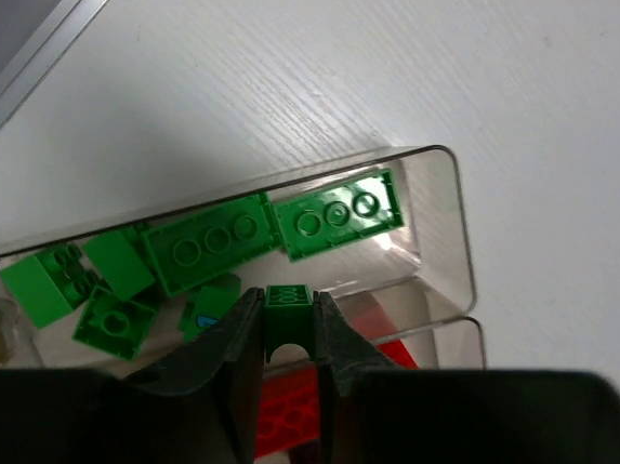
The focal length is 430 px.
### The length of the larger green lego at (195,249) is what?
6.3 cm

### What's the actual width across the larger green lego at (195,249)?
3.2 cm

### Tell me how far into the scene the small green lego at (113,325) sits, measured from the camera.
21.0 cm

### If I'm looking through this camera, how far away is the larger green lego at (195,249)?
20.4 cm

